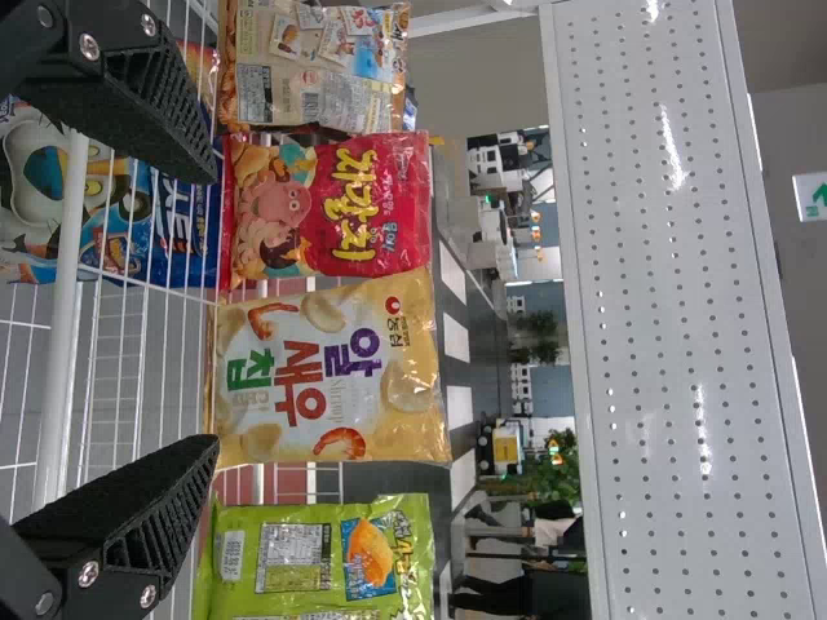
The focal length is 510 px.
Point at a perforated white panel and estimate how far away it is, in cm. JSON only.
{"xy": [672, 311], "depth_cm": 47.9}
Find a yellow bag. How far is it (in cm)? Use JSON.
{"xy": [330, 368], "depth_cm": 47.0}
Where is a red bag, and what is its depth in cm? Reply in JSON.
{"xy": [330, 208], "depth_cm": 52.0}
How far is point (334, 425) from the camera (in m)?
0.47
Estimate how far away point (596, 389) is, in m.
0.48
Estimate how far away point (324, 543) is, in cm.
46.8
